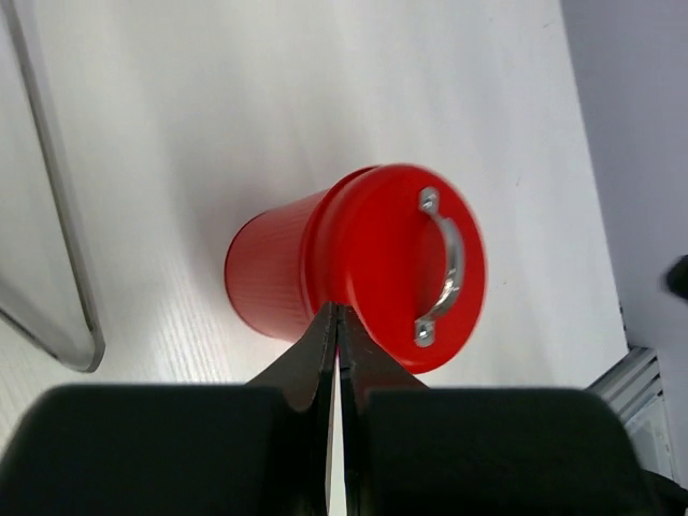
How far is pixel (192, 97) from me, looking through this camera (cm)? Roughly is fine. Close to 31 centimetres.
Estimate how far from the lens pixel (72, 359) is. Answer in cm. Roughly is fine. Around 26 centimetres.
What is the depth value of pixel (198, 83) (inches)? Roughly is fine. Looks like 12 inches.
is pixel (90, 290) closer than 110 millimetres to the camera No.
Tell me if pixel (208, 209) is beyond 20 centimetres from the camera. Yes.
